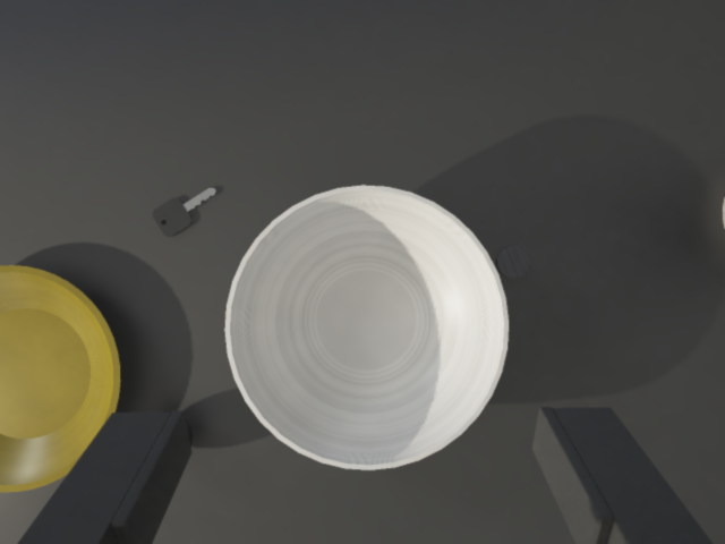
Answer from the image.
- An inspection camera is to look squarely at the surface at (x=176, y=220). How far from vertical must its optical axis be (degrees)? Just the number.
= 0
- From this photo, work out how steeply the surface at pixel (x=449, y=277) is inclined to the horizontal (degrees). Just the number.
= 43
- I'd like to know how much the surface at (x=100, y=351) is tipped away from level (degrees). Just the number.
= 33
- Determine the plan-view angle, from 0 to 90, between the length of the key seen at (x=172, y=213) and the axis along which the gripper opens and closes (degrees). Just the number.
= 32
